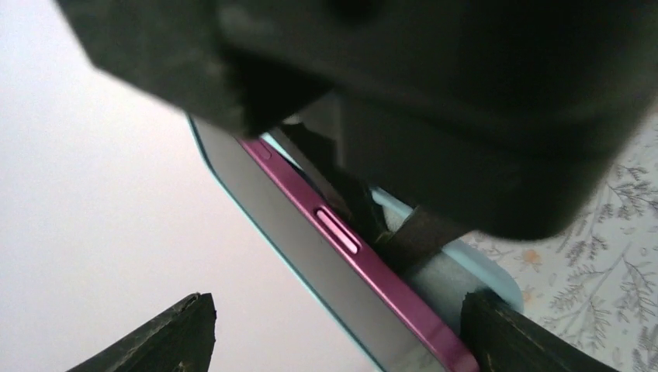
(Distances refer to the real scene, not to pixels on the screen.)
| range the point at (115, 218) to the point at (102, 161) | 7.1 cm |
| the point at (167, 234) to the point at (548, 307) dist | 41.0 cm |
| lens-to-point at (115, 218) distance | 41.2 cm |
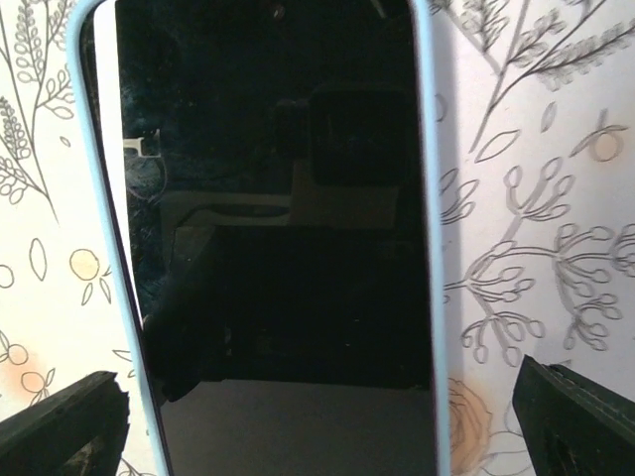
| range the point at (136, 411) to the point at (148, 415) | 0.4 cm |
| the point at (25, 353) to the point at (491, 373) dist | 12.9 cm |
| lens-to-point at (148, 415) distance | 12.0 cm |
